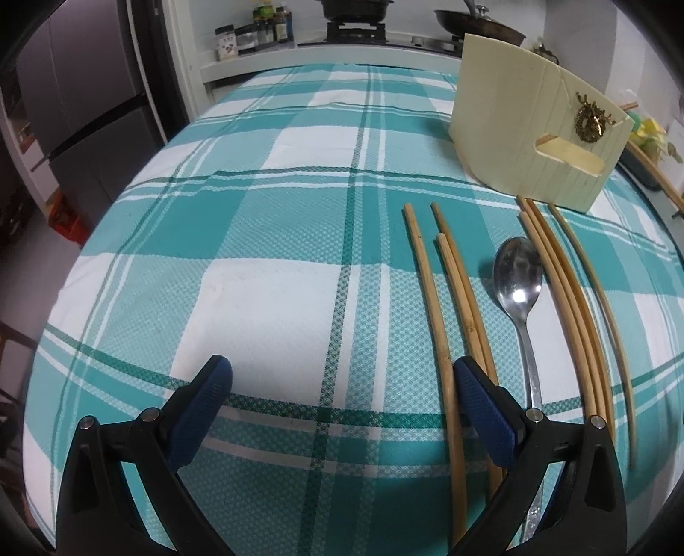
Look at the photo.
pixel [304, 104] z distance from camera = 0.291 metres
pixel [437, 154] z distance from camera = 0.211 metres
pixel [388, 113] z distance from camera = 0.269 metres
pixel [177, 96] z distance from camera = 0.451 metres
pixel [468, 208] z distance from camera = 0.168 metres
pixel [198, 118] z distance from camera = 0.309 metres
